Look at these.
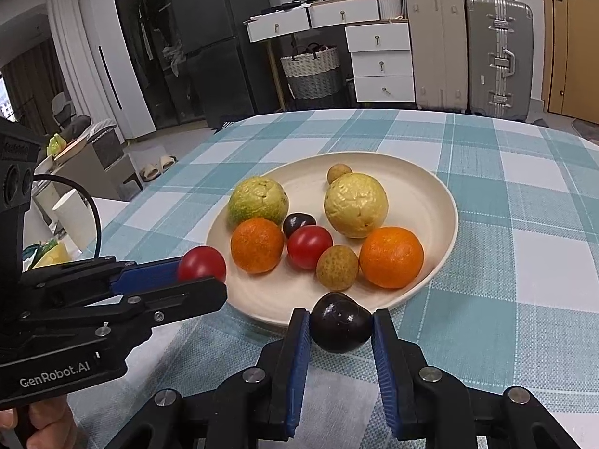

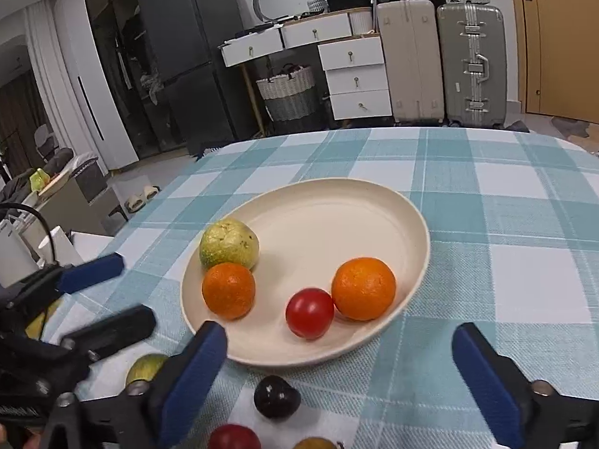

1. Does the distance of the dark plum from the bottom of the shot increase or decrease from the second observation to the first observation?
increase
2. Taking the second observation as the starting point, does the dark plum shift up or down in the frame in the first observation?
up
